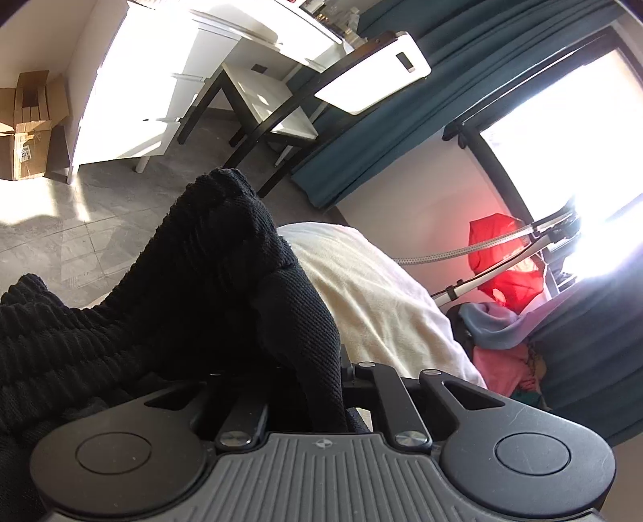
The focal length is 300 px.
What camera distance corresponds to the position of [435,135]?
1.310 meters

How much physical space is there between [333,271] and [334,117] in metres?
1.296

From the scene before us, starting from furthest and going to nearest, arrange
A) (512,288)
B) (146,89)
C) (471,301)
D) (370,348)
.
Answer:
(471,301)
(512,288)
(146,89)
(370,348)

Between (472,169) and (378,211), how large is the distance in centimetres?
56.2

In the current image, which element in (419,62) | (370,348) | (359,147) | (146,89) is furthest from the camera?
(359,147)

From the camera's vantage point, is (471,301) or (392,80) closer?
(392,80)

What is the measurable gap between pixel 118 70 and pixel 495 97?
1.622 meters

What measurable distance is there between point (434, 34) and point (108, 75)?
1.444 m

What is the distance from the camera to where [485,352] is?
1103 mm

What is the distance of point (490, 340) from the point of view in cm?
110.4

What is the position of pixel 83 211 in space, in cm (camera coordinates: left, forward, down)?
(76.2, 70.5, -22.1)

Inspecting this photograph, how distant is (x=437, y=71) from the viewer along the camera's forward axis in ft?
3.628

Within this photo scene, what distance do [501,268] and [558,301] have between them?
0.530 metres

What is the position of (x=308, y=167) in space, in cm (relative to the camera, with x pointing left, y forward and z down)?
(9.1, 156.0, -62.2)

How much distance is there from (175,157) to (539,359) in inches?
78.17

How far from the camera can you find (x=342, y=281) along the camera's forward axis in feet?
1.038

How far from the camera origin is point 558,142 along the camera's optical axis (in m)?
1.112

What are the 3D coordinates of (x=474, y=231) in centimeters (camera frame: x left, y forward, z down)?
(-61.8, 112.7, -20.6)

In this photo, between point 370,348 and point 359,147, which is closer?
point 370,348

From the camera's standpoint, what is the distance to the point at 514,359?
113.1cm

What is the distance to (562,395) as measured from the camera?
126.0 centimetres

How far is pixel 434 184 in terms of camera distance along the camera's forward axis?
140.6cm
